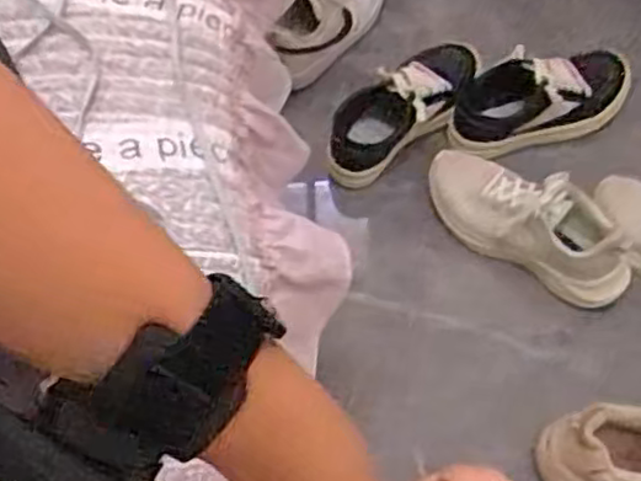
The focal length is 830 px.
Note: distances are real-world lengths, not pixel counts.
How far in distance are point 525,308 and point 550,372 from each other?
8.2cm

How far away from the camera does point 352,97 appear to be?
1.007 metres

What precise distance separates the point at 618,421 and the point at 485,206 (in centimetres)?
28.6

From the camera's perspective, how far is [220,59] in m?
0.566

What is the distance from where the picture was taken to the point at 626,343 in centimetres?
91.7

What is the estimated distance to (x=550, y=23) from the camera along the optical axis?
4.096ft

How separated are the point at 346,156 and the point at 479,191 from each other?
0.560 ft

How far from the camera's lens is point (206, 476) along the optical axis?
0.405 metres

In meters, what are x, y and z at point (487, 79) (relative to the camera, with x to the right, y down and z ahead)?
(0.211, -0.203, 1.038)

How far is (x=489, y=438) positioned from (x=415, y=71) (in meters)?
0.468

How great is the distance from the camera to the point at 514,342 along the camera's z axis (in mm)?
894

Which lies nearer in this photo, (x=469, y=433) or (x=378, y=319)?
(x=469, y=433)

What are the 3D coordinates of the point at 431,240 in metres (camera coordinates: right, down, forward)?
(0.131, 0.000, 0.979)

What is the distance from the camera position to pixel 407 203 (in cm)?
100.3

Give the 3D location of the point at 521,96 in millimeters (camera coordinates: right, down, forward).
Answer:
(250, -180, 1026)

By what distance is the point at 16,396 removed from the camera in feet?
0.822

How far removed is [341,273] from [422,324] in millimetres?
407

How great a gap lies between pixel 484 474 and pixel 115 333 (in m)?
0.634

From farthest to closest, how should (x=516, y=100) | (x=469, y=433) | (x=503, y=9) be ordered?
(x=503, y=9), (x=516, y=100), (x=469, y=433)

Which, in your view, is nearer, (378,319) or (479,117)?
(378,319)

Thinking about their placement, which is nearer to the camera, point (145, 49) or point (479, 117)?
point (145, 49)

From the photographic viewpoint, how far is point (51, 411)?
0.822ft

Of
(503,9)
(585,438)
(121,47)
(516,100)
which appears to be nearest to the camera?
(121,47)
